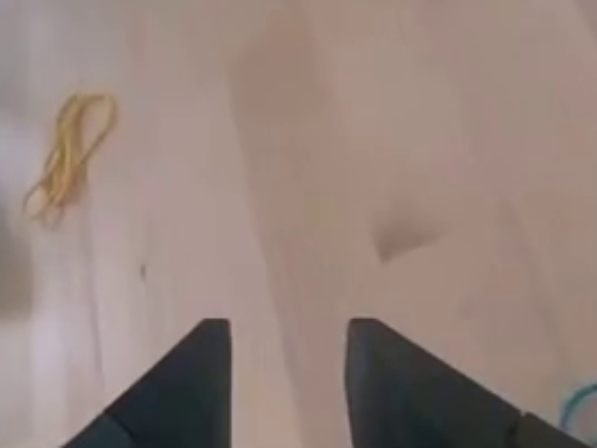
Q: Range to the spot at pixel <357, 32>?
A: 31.6 cm.
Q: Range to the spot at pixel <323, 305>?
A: 27.7 cm.
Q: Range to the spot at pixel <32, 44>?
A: 46.5 cm.
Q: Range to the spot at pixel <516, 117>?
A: 26.3 cm.
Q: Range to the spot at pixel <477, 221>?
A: 25.6 cm.
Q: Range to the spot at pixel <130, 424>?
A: 6.9 cm.
